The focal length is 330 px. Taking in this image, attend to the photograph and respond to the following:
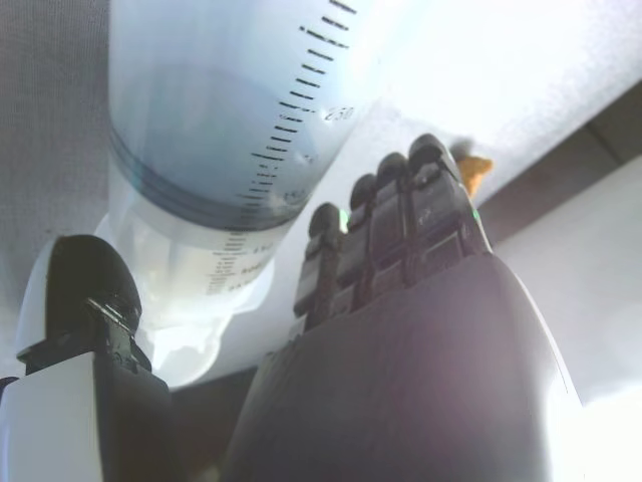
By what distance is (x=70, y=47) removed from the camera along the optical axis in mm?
105

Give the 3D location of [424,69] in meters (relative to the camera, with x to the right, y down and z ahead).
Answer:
(0.043, -0.100, 0.176)

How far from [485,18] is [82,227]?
234 millimetres

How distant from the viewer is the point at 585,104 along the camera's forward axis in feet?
0.949

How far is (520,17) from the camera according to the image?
173mm

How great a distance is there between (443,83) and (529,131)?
5.59 inches

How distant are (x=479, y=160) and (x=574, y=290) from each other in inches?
12.71

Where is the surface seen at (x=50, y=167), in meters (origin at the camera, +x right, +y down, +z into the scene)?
(-0.124, -0.038, 0.137)

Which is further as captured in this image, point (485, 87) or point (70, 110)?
point (485, 87)

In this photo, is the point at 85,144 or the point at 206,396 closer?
the point at 85,144

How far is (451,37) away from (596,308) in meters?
0.443

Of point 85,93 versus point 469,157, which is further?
point 469,157

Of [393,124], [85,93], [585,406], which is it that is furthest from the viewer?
[585,406]

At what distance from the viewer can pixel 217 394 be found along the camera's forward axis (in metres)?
0.632

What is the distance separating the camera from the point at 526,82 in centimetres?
22.4

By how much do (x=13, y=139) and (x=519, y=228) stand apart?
550 millimetres

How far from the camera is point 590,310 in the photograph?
0.453 m

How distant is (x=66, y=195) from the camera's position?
152mm

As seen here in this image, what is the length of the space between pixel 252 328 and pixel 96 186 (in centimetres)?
33.0

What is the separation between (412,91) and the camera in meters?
0.186

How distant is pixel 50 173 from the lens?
0.139 meters

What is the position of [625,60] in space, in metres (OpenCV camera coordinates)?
(0.222, -0.154, 0.253)

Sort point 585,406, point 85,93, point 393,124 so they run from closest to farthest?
1. point 85,93
2. point 393,124
3. point 585,406
